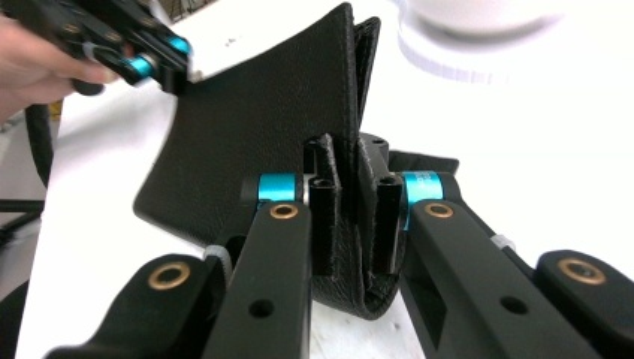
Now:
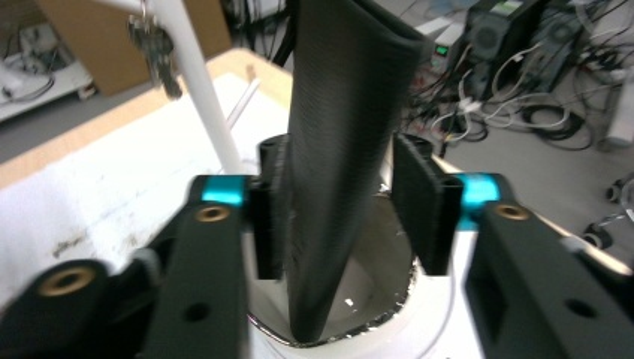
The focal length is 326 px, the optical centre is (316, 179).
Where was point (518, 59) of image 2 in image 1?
out of view
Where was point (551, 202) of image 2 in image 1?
out of view
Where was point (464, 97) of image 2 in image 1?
out of view
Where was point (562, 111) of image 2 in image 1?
out of view
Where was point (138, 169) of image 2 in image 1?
out of view
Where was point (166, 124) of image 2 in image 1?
out of view
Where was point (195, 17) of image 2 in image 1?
out of view
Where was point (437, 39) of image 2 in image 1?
out of view
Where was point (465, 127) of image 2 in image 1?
out of view
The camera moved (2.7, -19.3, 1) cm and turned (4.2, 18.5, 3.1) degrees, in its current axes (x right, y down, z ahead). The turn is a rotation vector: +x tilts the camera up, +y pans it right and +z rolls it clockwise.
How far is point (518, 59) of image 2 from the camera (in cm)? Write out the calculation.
Same point in image 1: out of view, so can't triangulate
Depth: about 125.5 cm
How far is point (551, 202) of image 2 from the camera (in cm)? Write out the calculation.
Same point in image 1: out of view, so can't triangulate
Depth: about 106.0 cm
